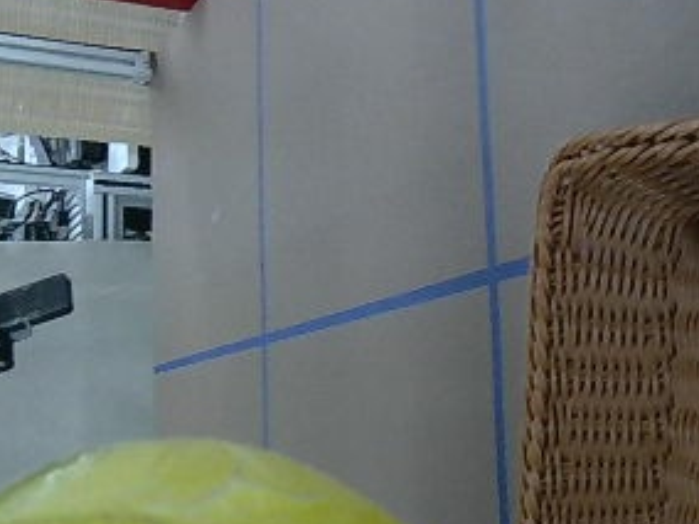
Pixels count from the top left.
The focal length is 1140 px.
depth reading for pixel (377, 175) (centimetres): 83.6
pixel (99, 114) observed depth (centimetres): 193.6
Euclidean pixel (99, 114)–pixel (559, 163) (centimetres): 153.6
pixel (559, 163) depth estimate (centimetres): 50.3
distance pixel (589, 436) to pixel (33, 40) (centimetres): 103.6
